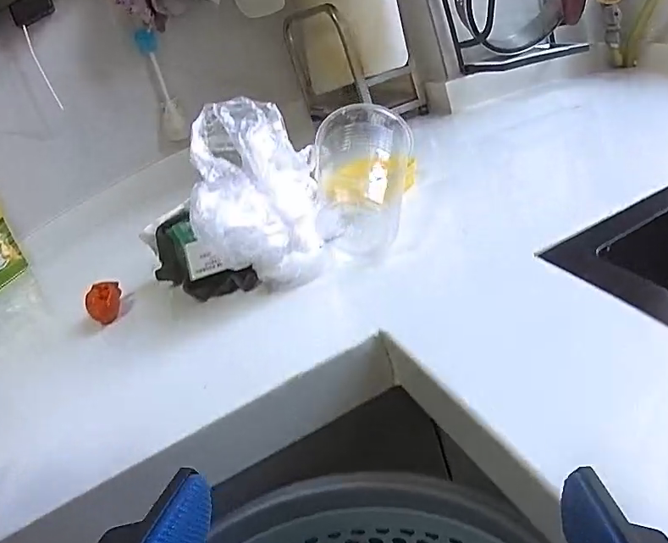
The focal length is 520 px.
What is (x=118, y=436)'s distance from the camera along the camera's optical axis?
0.829 feet

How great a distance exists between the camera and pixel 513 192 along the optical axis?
1.160 ft

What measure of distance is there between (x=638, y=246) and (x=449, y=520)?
0.191 meters

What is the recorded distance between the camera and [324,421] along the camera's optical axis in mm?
264

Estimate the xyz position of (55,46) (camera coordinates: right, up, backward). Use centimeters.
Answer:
(-40.6, 34.0, -63.0)

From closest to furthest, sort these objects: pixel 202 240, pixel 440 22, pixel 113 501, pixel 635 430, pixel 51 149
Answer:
1. pixel 635 430
2. pixel 113 501
3. pixel 202 240
4. pixel 440 22
5. pixel 51 149

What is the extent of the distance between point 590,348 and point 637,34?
0.622 metres

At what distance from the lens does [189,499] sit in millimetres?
99

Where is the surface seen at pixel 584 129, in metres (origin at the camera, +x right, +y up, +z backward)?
(0.227, 0.140, -0.434)

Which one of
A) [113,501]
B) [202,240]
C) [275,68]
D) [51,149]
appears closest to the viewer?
[113,501]

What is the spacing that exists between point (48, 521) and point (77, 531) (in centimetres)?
1.7

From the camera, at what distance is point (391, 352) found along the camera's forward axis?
0.839 ft

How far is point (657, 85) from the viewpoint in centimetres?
52.6

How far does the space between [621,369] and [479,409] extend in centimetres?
6.0

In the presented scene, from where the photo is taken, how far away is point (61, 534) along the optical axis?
222mm

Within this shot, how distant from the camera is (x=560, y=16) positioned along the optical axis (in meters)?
0.570

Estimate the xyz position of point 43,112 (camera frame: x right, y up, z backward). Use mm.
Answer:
(-427, 247, -657)

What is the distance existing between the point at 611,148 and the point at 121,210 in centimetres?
64.7

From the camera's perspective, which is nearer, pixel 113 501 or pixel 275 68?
pixel 113 501

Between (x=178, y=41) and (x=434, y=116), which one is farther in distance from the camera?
(x=178, y=41)

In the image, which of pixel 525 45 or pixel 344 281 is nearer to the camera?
pixel 344 281

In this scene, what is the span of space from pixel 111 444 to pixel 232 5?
666 mm

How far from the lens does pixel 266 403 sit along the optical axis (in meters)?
0.246
